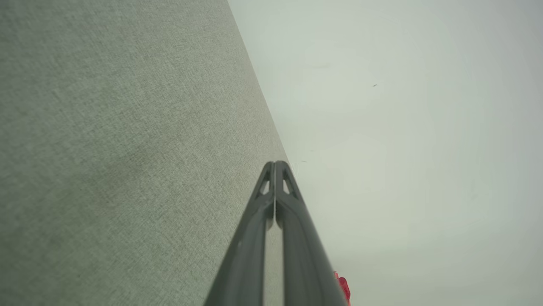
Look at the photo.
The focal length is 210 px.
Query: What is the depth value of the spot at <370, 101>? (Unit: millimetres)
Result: Approximately 474 mm
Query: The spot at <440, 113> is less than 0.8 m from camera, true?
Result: Yes
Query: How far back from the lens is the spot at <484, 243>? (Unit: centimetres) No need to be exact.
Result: Approximately 54 cm
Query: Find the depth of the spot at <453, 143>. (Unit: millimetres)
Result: Approximately 472 mm
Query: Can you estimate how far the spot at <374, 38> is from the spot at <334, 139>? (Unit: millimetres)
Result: Approximately 234 mm
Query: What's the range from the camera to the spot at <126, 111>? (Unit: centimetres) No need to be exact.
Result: Approximately 15 cm
